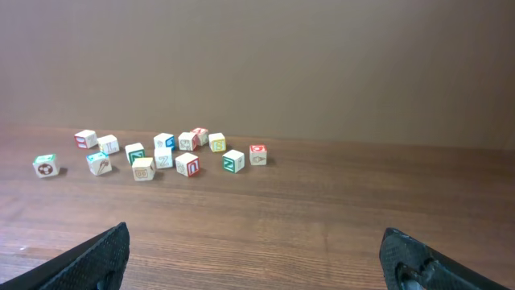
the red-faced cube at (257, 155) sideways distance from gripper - right by 0.1 in
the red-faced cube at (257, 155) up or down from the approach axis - down
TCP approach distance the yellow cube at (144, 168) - 12.5 in
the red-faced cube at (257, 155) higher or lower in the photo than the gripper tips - higher
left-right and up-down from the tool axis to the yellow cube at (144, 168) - left by 7.6 in, then down by 6.1 in
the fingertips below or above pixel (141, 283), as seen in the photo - above
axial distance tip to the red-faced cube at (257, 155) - 14.9 in
